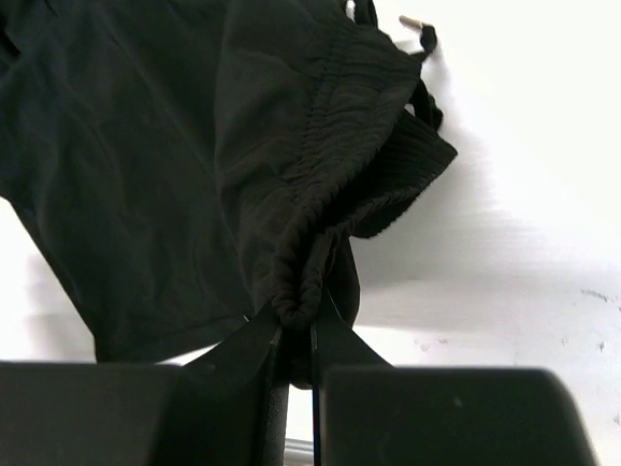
Q: How far off is the spot at pixel (432, 64) from the spot at pixel (59, 325)? In inches, please. Roughly is fine. Digits only.
A: 17
Q: How far from the camera would you say the drawstring seen at (423, 39) is? In inches, please. Roughly is fine. Digits only.
A: 10
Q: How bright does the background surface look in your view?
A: Very bright, nearly white
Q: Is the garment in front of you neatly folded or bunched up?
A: Bunched up
Q: How far is the spot at pixel (578, 0) away from the drawstring seen at (423, 39)? In inches, please. Roughly is fine. Digits only.
A: 3
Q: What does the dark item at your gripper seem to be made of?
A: It seems to be made of soft woven fabric.
Q: Can you tell me which is farther away, the spot at pixel (250, 365) or the spot at pixel (566, 107)?
A: spot at pixel (566, 107)
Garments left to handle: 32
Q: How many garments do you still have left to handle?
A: 32 garments
